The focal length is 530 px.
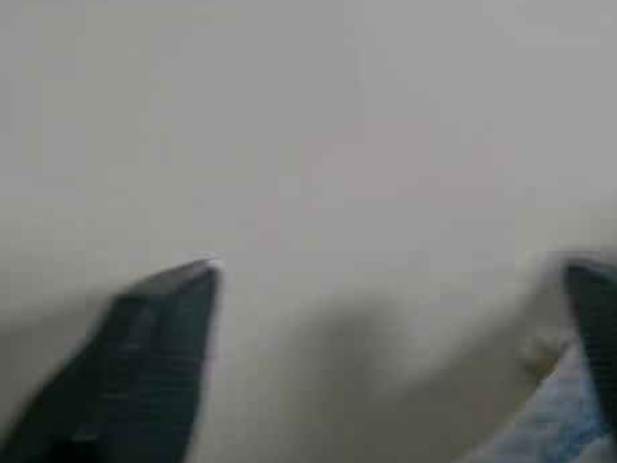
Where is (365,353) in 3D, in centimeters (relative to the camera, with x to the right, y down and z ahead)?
(1.4, 2.9, 12.7)

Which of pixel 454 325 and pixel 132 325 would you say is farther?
pixel 454 325

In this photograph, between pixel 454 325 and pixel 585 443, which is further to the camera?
pixel 454 325

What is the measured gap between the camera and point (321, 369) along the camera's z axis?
0.120 metres

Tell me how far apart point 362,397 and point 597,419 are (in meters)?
0.048

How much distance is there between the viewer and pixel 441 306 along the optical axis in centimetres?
14.3

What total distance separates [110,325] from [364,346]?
7.0 centimetres

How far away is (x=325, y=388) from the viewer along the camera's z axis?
117 millimetres

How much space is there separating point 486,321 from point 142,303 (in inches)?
3.88

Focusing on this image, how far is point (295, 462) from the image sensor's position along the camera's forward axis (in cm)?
10.1

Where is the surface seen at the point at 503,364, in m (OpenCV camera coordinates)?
(0.050, 0.034, 0.133)

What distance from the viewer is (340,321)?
0.432 ft

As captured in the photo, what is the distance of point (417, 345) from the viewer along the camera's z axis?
132 millimetres

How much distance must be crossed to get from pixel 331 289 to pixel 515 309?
5.4 cm

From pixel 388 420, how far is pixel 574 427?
0.127ft

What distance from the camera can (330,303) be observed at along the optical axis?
13.5 cm

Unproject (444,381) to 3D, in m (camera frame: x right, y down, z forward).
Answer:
(0.033, 0.036, 0.126)

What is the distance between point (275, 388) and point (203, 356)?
25 millimetres

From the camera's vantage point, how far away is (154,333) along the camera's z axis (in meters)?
0.072

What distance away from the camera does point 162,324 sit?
0.245 ft
